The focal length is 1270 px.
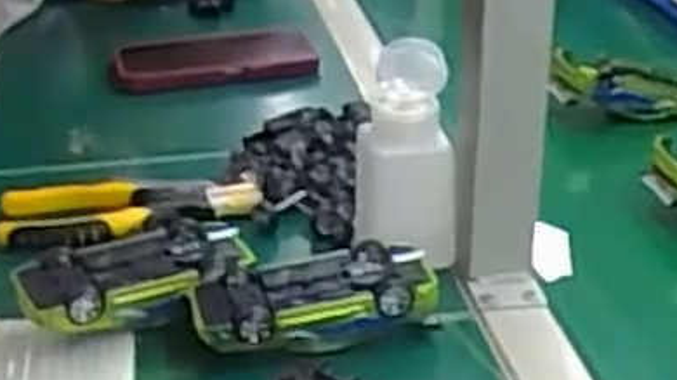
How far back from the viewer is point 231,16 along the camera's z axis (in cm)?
118.6

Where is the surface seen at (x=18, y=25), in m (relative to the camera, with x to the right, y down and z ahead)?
(-0.315, -0.162, 1.241)

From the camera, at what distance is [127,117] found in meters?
0.996

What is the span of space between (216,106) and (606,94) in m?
0.302

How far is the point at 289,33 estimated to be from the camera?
1100mm

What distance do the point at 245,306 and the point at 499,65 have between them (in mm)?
216

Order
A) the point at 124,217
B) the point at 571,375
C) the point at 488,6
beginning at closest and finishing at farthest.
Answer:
the point at 571,375 → the point at 488,6 → the point at 124,217

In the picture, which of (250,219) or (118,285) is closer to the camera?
(118,285)

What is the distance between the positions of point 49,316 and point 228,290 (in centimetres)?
9.7

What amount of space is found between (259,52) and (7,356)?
0.442 m

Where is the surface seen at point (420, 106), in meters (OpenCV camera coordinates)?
(0.048, -0.048, 0.735)

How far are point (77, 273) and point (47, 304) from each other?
28 mm

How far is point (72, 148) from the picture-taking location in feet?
3.072

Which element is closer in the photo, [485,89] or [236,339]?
[236,339]

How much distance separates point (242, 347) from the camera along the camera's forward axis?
670 mm

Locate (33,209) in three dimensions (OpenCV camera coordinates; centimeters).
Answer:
(-19.6, 1.2, 81.6)

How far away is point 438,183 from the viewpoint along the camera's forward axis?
29.16 inches

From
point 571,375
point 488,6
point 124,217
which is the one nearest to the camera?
point 571,375

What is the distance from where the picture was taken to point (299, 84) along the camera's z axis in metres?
1.023

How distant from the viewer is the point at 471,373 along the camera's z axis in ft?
2.173

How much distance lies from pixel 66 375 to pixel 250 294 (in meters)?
0.107

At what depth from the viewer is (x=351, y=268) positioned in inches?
27.15
